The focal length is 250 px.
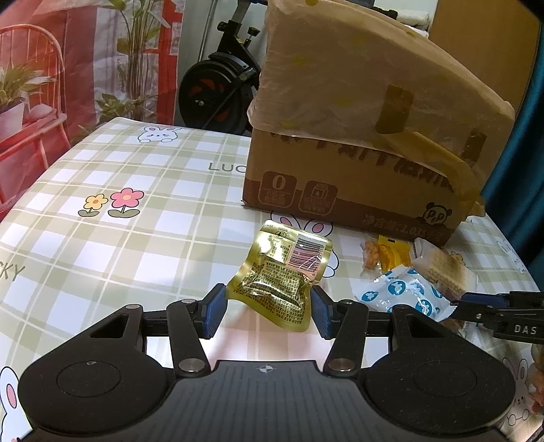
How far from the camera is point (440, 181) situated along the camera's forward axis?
228 mm

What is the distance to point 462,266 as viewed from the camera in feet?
0.803

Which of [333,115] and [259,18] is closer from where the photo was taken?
[333,115]

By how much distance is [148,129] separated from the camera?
40.1cm

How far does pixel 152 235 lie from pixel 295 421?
0.735ft

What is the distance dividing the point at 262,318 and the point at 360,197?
0.158 meters

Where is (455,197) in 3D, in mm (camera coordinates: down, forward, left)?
(-37, 239, -222)

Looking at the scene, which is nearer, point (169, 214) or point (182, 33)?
point (169, 214)

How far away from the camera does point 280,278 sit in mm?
150

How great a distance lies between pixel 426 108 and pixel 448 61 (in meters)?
0.052

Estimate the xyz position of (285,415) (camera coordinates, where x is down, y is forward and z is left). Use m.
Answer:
(0.040, 0.043, -0.004)

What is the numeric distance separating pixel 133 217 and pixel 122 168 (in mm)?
108

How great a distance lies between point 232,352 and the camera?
16.9cm

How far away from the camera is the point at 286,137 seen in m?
0.221

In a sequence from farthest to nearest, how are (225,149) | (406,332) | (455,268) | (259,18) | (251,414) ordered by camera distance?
(259,18) → (225,149) → (455,268) → (406,332) → (251,414)

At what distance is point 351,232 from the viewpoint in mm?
282

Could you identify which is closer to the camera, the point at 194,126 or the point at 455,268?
the point at 455,268

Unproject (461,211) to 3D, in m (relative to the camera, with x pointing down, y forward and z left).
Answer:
(-0.021, 0.251, -0.245)

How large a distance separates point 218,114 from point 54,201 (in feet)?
3.522

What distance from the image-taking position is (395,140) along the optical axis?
0.196 meters

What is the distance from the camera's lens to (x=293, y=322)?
5.44 inches

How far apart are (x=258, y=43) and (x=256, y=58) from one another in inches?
3.59

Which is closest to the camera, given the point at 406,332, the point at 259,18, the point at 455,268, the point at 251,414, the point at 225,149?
the point at 251,414
